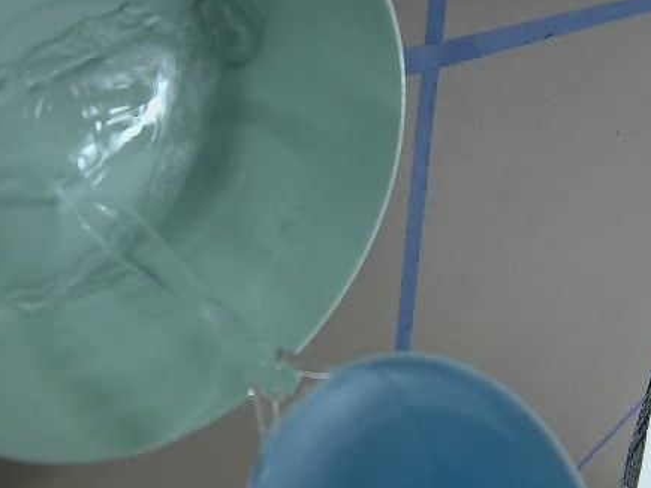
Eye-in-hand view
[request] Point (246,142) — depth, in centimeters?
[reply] 18.7
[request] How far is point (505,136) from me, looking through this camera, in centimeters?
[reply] 30.0
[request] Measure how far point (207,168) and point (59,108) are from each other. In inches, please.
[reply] 1.7
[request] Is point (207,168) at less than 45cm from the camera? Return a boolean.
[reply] True
